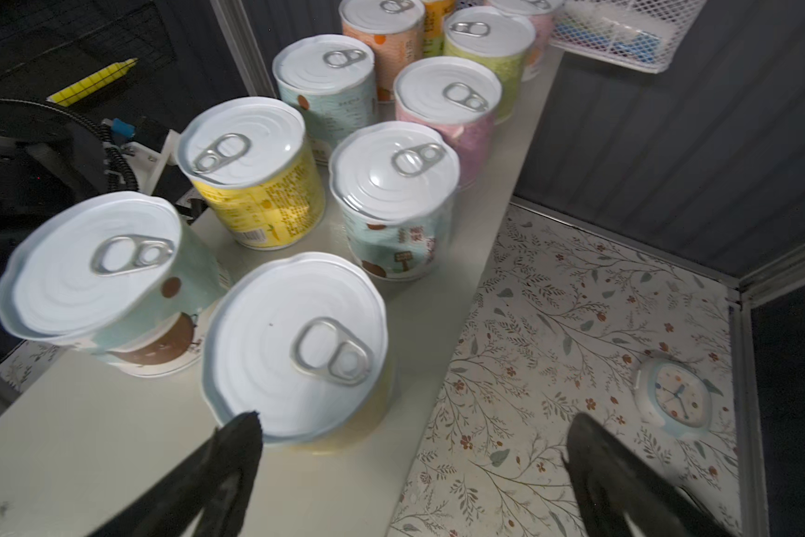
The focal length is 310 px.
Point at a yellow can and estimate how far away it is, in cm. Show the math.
Position in the image: (243, 155)
Endpoints: (211, 206), (305, 133)
Size in pixels = √((305 − 211)² + (206 − 133)²) = 119 px
Real size ≈ 6.9 cm
Distance from the camera = focal length × real size / size in pixels = 310 × 6.9 / 119 = 18.0 cm
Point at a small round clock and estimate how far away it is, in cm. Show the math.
Position in the image: (671, 392)
Endpoints: (635, 398), (710, 398)
Size in pixels = 710 − 635 = 75 px
Real size ≈ 11.1 cm
Distance from the camera = focal length × real size / size in pixels = 310 × 11.1 / 75 = 45.9 cm
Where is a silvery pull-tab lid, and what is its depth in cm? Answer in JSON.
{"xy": [154, 250], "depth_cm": 15.0}
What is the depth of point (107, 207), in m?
0.16
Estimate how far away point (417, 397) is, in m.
0.17
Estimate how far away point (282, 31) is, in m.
0.70
